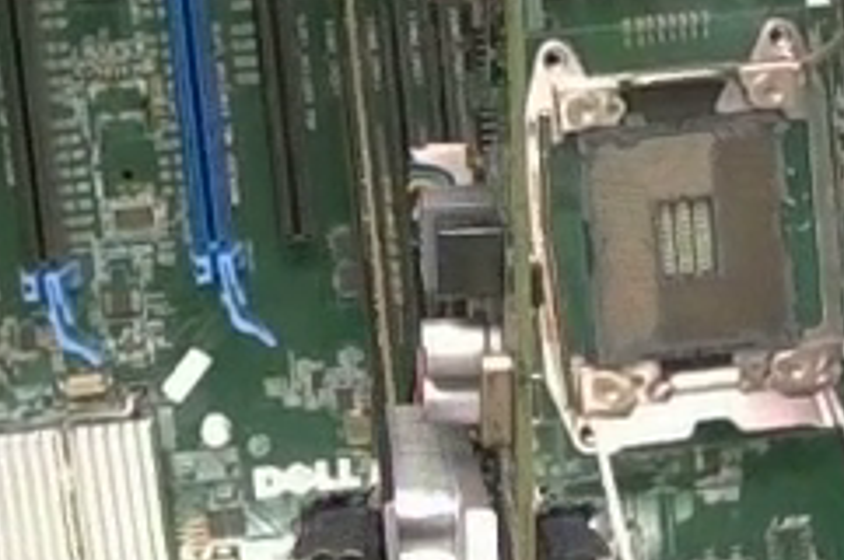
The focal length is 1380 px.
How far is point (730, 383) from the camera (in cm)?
34.1
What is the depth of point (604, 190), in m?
0.339
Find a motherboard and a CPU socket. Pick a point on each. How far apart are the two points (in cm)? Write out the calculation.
Motherboard: pixel (78, 78), depth ≈ 33.5 cm
CPU socket: pixel (677, 211), depth ≈ 34.1 cm
Gap across the image ≈ 15.0 cm
Depth gap = 34.1 - 33.5 = 0.6 cm
Straight-line distance = sqrt(gap across the image^2 + depth gap^2) = sqrt(15.0^2 + 0.6^2) = 15.0 cm
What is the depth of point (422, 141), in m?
0.337
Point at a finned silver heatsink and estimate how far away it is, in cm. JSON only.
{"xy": [64, 491], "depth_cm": 33.5}
